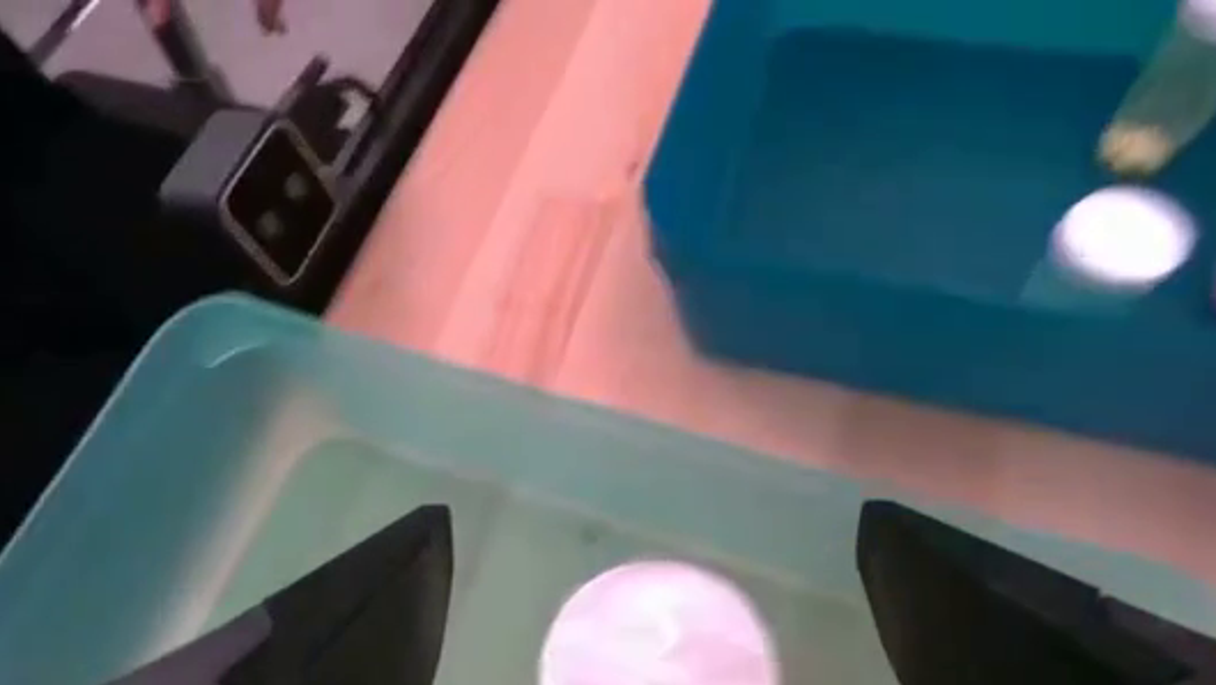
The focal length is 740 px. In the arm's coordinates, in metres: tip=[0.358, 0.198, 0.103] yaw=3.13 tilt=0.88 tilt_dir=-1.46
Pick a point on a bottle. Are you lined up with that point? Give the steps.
Bottle: at (1196, 90)
Going straight down, the gripper lands at: (683, 610)
Gap right in the picture ~ 0.166 m
Gap up in the picture ~ 0.162 m
Picture right, in the arm's axes = (cos(yaw), sin(yaw)) = (cos(3.13), sin(3.13)) = (-1.000, 0.012)
Picture up, in the arm's axes = (-sin(yaw), cos(yaw)) = (-0.012, -1.000)
Move = gap right * picture right + gap up * picture up = 0.166 * (-1.000, 0.012) + 0.162 * (-0.012, -1.000) = (-0.168, -0.160) m
New position = tip + move = (0.358, 0.198) + (-0.168, -0.160) = (0.190, 0.038) m
Length of the move = sqrt((-0.168)**2 + (-0.160)**2) = 0.232 m
Lined up (within 0.02 m)? 0.232 >= 0.02, so no
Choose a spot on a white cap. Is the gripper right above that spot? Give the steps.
White cap: at (1125, 231)
Going straight down, the gripper lands at: (683, 610)
Gap right in the picture ~ 0.111 m
Gap up in the picture ~ 0.089 m
Picture right, in the arm's axes = (cos(yaw), sin(yaw)) = (cos(3.13), sin(3.13)) = (-1.000, 0.012)
Picture up, in the arm's axes = (-sin(yaw), cos(yaw)) = (-0.012, -1.000)
Move = gap right * picture right + gap up * picture up = 0.111 * (-1.000, 0.012) + 0.089 * (-0.012, -1.000) = (-0.112, -0.088) m
New position = tip + move = (0.358, 0.198) + (-0.112, -0.088) = (0.246, 0.110) m
Length of the move = sqrt((-0.112)**2 + (-0.088)**2) = 0.142 m
Lined up (within 0.02 m)? 0.142 >= 0.02, so no
